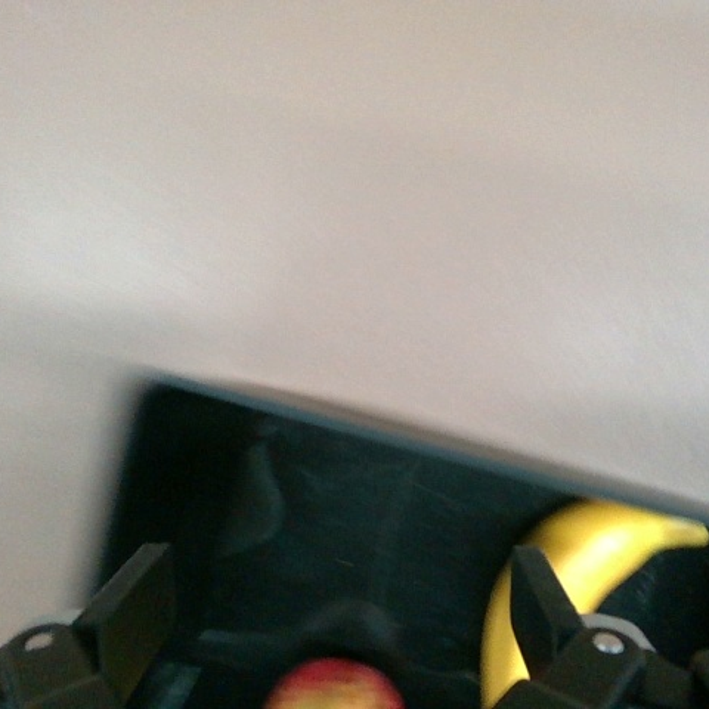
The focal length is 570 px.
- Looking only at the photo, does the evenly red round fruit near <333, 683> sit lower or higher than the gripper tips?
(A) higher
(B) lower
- (B) lower
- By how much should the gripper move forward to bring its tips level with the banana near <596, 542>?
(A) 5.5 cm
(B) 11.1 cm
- (B) 11.1 cm
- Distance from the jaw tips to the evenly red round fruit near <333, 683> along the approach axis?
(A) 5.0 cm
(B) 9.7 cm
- (B) 9.7 cm
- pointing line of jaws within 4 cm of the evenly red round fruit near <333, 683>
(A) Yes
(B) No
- (B) No
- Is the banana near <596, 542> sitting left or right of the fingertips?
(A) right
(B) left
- (A) right
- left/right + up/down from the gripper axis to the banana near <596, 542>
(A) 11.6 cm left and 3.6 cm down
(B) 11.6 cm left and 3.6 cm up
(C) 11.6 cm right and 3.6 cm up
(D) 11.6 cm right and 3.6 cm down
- (D) 11.6 cm right and 3.6 cm down
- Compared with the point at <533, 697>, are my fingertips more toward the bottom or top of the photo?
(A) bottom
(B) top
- (B) top
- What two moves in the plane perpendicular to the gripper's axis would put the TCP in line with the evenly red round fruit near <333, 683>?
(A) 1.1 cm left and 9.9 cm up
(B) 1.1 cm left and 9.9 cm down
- (B) 1.1 cm left and 9.9 cm down
